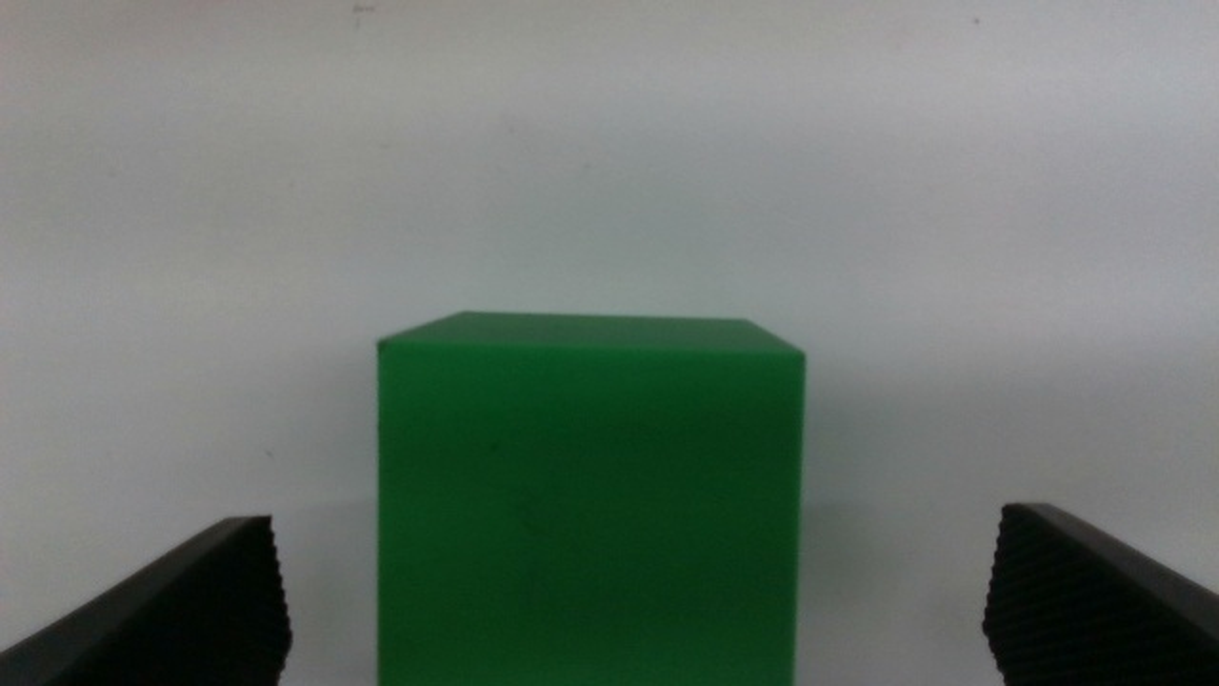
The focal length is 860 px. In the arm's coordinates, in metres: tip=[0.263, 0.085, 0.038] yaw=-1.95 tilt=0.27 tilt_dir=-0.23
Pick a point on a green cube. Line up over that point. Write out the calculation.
Green cube: at (589, 498)
Spot straight below the gripper: (657, 570)
Error right in the image ≈ -0.008 m
Error up in the image ≈ 0.013 m
Image right, in the arm's axes = (cos(yaw), sin(yaw)) = (cos(-1.95), sin(-1.95)) = (-0.370, -0.929)
Image up, in the arm's axes = (-sin(yaw), cos(yaw)) = (0.929, -0.370)
Move = error right * image right + error up * image up = -0.008 * (-0.370, -0.929) + 0.013 * (0.929, -0.370) = (0.015, 0.003) m
New position = tip + move = (0.263, 0.085) + (0.015, 0.003) = (0.278, 0.088) m
Length of the move = sqrt(0.015^2 + 0.003^2) = 0.015 m
Lined up to begin with (within 0.02 m)? 0.015 < 0.02, so yes
